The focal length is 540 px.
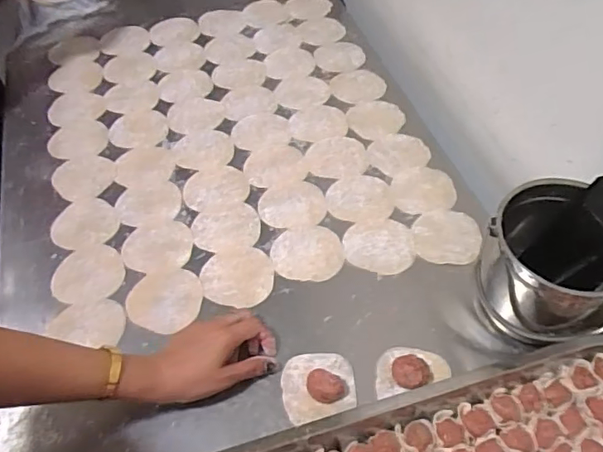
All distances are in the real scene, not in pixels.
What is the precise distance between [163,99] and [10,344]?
516 millimetres

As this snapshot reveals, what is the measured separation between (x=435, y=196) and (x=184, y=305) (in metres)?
0.35

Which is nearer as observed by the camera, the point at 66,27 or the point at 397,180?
the point at 397,180

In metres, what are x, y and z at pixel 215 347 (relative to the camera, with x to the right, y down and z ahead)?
(-0.084, 0.119, 0.530)

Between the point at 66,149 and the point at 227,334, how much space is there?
42.9 cm

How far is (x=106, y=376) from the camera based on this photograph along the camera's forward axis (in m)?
0.48

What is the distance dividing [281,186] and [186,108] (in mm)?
232

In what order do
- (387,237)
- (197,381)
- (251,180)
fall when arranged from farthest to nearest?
1. (251,180)
2. (387,237)
3. (197,381)

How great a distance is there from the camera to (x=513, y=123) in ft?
2.22

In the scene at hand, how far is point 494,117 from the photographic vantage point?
708mm

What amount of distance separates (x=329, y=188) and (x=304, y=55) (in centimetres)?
31.4

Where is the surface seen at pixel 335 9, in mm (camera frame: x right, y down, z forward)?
(63, -395, 988)

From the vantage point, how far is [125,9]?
41.33 inches

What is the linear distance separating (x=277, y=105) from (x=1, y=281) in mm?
452

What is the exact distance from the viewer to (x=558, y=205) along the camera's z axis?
1.867 feet

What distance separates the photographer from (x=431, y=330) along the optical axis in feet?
1.95

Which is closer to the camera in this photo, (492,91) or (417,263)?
(417,263)

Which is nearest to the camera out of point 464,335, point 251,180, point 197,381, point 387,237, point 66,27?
point 197,381

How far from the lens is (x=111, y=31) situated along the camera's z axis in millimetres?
975

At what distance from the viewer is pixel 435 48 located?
0.81 metres

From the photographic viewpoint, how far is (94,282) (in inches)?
25.51

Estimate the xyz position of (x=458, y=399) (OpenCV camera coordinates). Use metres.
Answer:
(0.150, 0.166, 0.518)
